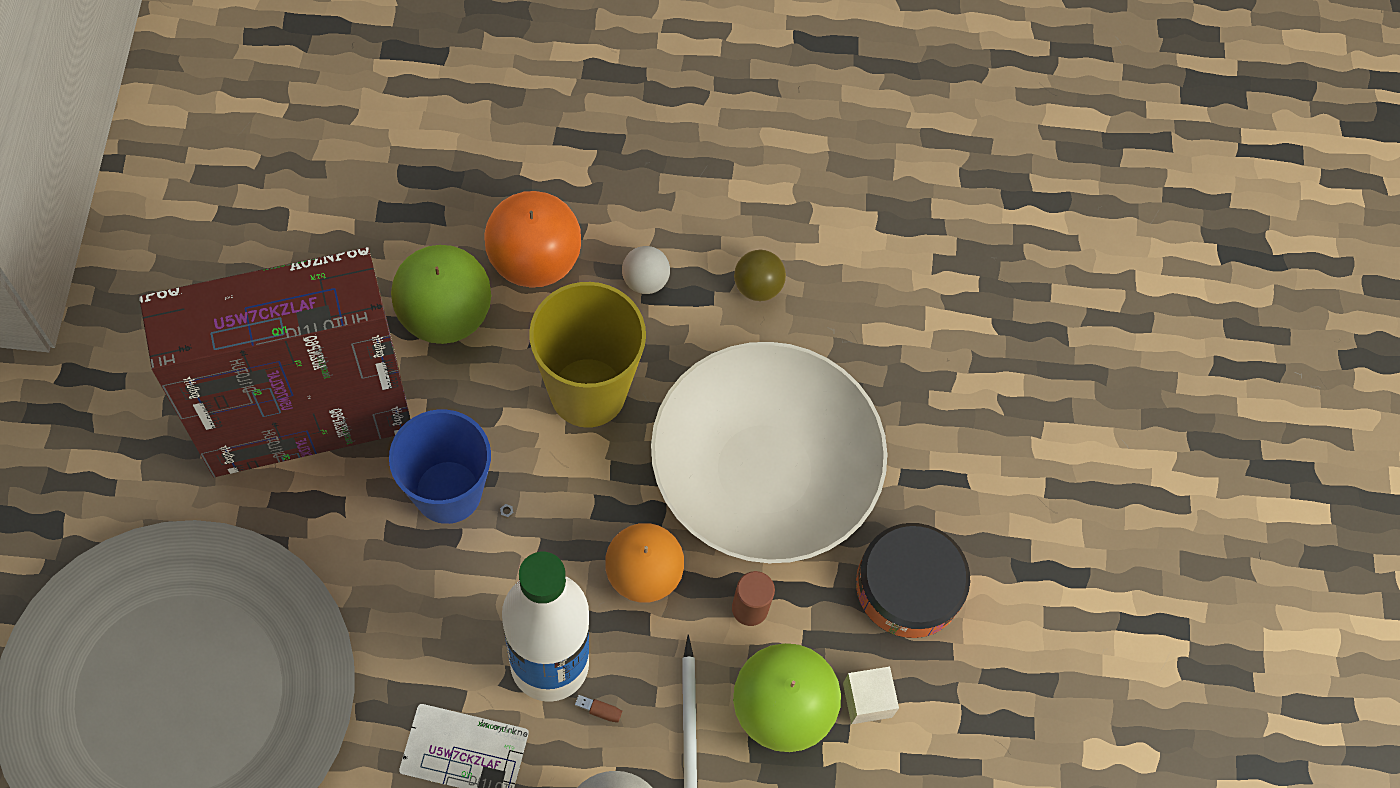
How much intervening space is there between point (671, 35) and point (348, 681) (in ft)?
2.10

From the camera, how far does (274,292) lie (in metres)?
1.22

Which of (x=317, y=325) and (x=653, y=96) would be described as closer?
(x=317, y=325)

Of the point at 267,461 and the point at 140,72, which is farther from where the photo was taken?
the point at 140,72

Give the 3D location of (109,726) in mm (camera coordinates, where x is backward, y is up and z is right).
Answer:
(-1309, -246, -437)

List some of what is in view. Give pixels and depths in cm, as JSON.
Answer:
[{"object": "can", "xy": [912, 580], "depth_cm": 135.5}, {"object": "bottle", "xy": [546, 629], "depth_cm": 118.9}]

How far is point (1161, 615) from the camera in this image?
139.3 cm

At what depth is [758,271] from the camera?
1.44 meters

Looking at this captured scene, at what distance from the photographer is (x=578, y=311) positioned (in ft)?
4.53

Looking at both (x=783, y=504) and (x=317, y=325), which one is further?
(x=783, y=504)

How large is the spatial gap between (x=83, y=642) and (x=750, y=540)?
51.1cm

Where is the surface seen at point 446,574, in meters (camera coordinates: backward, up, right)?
(-1.372, -0.140, -0.197)

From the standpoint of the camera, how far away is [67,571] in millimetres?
1338

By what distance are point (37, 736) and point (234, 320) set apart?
354mm

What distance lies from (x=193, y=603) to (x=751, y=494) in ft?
1.44

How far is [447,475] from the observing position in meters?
1.40

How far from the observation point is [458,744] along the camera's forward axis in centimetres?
132.1

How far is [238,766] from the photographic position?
4.274 ft
